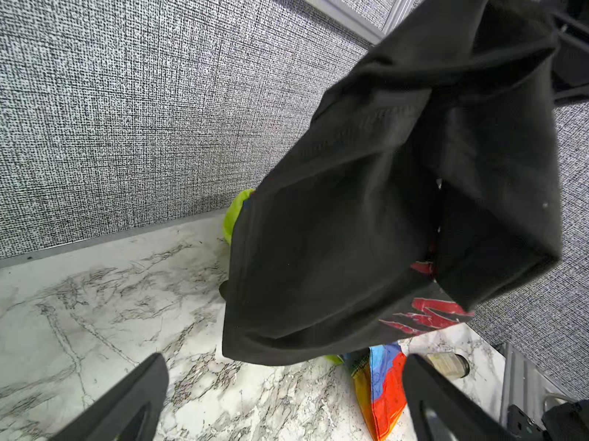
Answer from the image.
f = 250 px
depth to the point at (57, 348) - 31.5 centimetres
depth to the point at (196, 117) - 50.3 centimetres
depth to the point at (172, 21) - 38.3 centimetres
